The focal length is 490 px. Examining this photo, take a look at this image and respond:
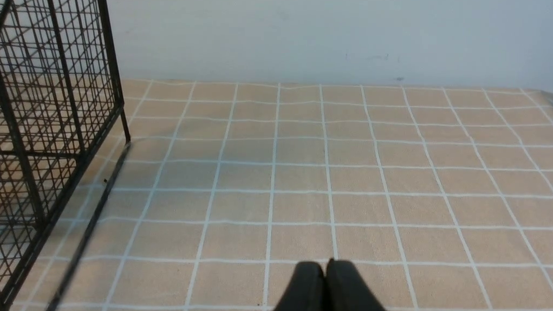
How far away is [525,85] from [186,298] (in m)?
0.496

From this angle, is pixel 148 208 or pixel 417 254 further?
pixel 148 208

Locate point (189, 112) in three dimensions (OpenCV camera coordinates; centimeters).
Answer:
(-9.3, -4.6, 53.8)

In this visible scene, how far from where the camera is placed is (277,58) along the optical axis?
596mm

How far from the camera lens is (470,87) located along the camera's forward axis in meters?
0.602

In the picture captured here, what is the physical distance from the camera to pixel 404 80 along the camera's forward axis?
0.604 m

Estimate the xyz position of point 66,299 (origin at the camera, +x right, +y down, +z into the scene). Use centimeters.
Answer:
(-13.2, 9.1, 31.8)

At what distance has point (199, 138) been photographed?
492mm

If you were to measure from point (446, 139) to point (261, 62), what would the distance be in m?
0.239

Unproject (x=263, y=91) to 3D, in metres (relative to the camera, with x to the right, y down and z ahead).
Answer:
(-0.015, -0.076, 0.587)

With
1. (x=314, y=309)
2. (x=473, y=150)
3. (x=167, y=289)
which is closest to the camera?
(x=314, y=309)

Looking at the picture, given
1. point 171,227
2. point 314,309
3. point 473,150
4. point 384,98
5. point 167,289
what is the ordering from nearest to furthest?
point 314,309 < point 167,289 < point 171,227 < point 473,150 < point 384,98

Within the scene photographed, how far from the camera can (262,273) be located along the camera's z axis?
336 mm

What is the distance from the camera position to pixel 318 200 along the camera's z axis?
406 mm

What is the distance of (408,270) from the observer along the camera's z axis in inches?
13.25

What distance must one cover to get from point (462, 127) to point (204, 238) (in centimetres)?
30.6

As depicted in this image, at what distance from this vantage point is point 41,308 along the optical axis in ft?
1.022

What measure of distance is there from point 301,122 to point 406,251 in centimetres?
21.2

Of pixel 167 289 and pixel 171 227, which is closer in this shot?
pixel 167 289

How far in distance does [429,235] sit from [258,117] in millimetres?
235

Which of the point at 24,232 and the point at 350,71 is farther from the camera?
the point at 350,71

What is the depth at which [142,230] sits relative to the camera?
374 mm

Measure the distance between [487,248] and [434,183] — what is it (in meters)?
0.086
